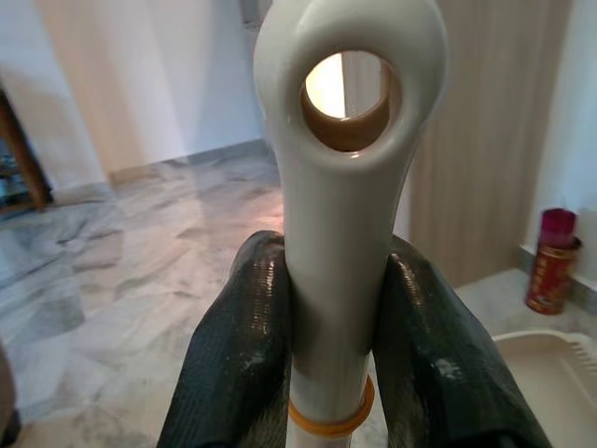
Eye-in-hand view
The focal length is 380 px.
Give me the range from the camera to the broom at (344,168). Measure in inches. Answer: 2.3
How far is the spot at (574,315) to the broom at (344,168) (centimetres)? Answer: 124.0
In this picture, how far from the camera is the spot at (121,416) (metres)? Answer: 0.931
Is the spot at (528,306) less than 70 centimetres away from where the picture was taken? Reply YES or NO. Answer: NO
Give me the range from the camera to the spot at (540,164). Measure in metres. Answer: 1.060
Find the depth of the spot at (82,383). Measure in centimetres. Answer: 103.8
